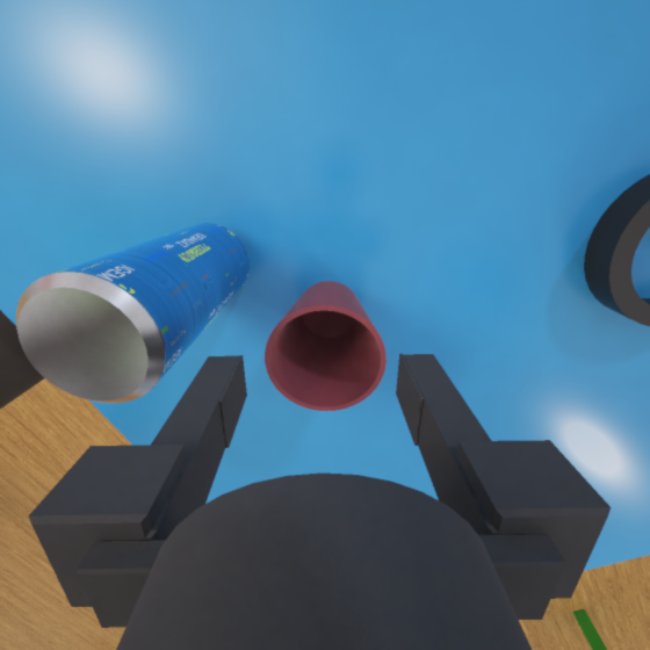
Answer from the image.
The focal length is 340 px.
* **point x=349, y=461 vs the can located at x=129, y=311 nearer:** the can located at x=129, y=311
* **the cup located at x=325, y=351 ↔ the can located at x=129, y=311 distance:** 14.7 cm
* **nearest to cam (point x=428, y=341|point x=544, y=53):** point x=544, y=53
